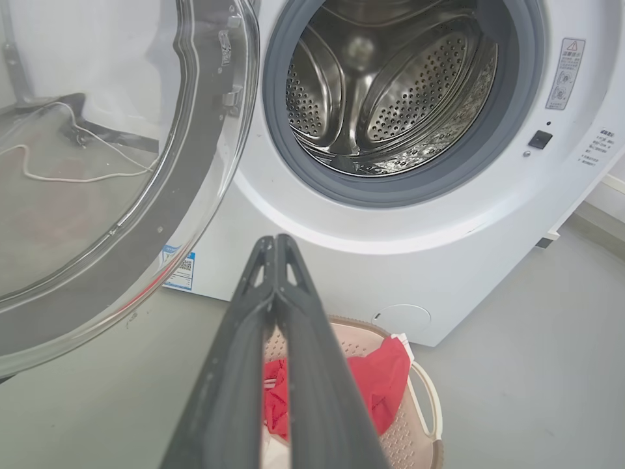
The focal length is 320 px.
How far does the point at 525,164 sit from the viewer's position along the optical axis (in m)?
0.47

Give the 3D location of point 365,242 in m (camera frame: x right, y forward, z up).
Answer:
(0.088, 0.554, -0.014)

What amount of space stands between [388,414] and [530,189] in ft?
1.28

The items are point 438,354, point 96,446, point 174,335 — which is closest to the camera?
point 96,446

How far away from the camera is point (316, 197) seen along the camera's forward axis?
50.8cm

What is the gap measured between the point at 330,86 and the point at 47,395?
0.81 m

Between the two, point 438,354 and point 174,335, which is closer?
point 174,335

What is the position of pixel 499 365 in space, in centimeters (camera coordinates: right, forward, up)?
(43.6, 78.2, -30.6)

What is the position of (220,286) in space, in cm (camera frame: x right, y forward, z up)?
(-18.3, 61.9, -10.3)

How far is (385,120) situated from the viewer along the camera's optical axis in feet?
2.59

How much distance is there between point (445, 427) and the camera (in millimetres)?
620

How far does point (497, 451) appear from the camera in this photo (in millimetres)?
615

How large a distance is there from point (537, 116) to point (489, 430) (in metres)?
0.58

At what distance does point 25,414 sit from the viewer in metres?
0.42

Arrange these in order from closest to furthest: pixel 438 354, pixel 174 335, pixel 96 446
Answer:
pixel 96 446 < pixel 174 335 < pixel 438 354

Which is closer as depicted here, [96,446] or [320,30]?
[96,446]

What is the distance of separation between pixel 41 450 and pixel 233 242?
402mm

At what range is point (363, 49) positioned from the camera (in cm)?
71.3

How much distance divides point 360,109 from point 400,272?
1.418 feet

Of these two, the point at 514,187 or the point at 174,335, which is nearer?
the point at 514,187

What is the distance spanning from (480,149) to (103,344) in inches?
27.13

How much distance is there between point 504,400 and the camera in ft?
2.33

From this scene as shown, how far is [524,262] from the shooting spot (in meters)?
1.17
